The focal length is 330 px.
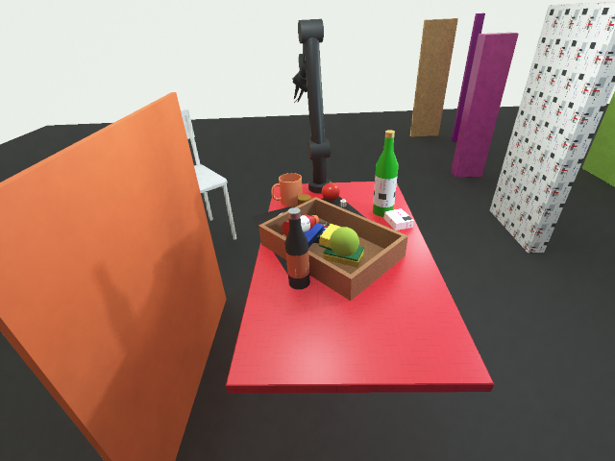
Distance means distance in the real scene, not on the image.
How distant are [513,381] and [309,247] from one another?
1096mm

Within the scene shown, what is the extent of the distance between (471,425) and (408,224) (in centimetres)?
82.4

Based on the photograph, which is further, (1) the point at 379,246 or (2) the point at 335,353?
(1) the point at 379,246

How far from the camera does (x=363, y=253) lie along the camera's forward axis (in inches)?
40.05

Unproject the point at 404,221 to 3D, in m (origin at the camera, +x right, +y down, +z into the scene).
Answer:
(0.328, -0.031, 1.131)

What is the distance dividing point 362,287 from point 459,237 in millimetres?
1690

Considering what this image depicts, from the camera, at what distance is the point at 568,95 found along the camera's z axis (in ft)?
5.730

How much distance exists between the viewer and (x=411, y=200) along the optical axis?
2798 millimetres

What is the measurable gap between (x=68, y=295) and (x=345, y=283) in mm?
630

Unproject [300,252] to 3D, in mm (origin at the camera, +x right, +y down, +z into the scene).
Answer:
(-18, 55, 845)

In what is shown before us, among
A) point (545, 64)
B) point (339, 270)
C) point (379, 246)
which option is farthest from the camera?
point (545, 64)

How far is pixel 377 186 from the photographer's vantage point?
1171 mm

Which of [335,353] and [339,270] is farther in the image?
[339,270]

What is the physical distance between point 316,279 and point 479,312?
3.972 ft

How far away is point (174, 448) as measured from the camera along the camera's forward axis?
120.8 centimetres

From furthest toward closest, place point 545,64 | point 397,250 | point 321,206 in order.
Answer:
1. point 545,64
2. point 321,206
3. point 397,250

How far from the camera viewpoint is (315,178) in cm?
138.6

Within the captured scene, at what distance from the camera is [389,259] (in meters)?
0.944

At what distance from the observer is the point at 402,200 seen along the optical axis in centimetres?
131.8

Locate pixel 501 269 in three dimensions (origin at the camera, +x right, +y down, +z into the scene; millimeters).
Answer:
(1170, 235, 2012)

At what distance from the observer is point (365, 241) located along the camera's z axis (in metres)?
1.085

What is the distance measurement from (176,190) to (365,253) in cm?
76.1

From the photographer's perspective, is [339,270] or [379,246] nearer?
[339,270]
